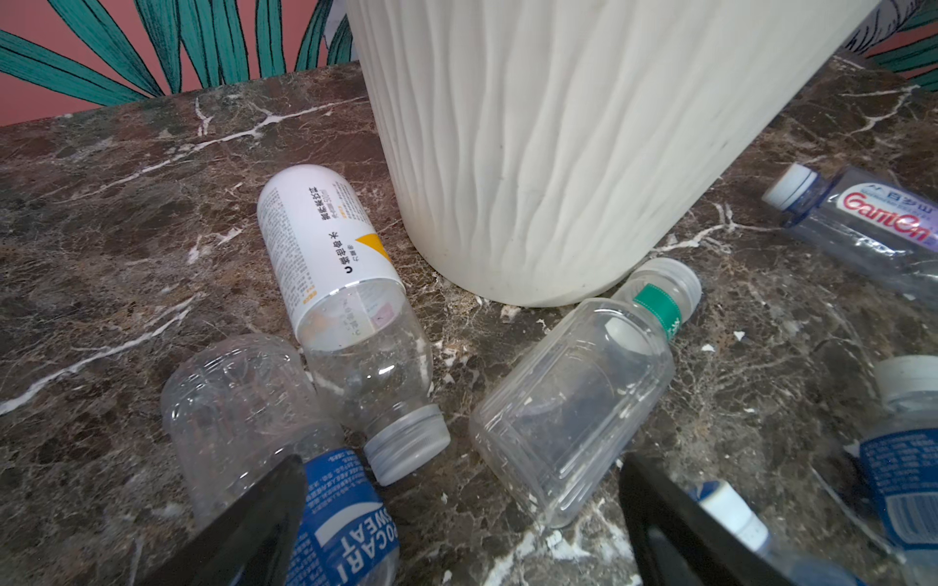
Operator: A curtain drawn across the picture starting from the right side would cover which first, the blue Pocari bottle at (721,501) or the white-labelled bottle at (356,326)?
Robot: the blue Pocari bottle
Operator: With col = 1 - int(2 * x / width), which index would the blue Pocari bottle at (721,501) get, column 0 or column 1?
Robot: column 0
Operator: If the robot must leave behind whichever item appears nearer the bottom of the photo, which of the white-labelled bottle at (356,326) or the blue Pocari bottle at (721,501) does it take?
Robot: the white-labelled bottle
Operator: From the camera's view, if the gripper moved a little rightward, would the space between it and the white-labelled bottle at (356,326) get smaller or larger?
Robot: larger
